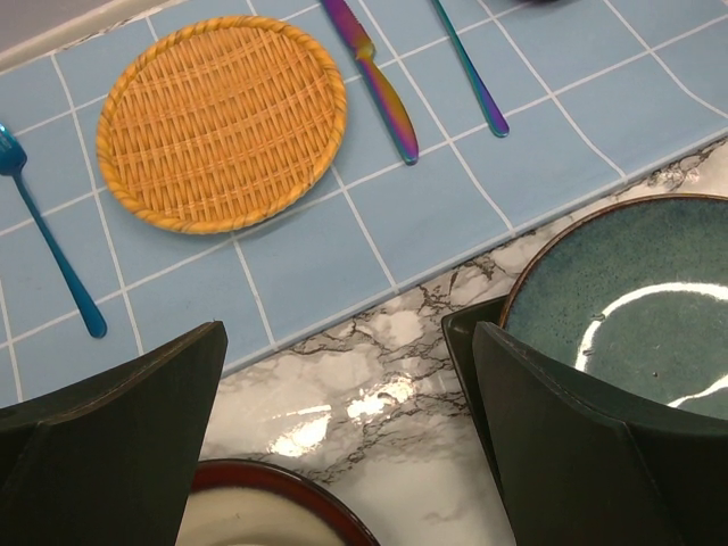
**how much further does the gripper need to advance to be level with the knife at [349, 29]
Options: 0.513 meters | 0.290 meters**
0.290 meters

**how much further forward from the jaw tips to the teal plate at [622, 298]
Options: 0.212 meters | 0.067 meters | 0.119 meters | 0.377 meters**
0.067 meters

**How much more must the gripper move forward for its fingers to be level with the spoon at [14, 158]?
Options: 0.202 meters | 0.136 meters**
0.202 meters

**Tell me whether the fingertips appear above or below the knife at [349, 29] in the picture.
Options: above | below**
below

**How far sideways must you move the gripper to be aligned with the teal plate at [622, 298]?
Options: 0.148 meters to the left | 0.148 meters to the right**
0.148 meters to the right

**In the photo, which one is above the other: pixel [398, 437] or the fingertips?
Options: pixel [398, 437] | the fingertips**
the fingertips

